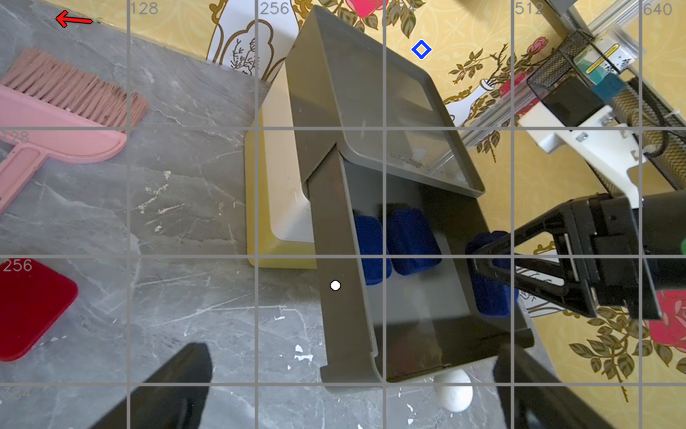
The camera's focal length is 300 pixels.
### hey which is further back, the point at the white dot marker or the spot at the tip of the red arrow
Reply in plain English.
Farther: the spot at the tip of the red arrow

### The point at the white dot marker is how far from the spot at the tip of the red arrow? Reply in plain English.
About 48.2 centimetres.

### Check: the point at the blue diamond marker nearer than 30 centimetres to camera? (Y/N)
N.

